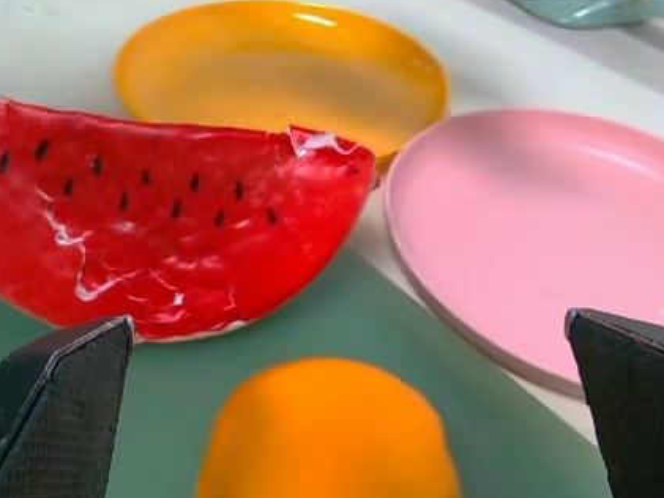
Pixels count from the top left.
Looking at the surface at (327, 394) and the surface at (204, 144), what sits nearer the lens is the surface at (327, 394).
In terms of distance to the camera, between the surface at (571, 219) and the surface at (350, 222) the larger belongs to the surface at (571, 219).
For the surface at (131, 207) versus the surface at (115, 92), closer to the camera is the surface at (131, 207).
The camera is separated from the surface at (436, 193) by 0.32 m.
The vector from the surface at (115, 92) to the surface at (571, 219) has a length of 0.27 m.
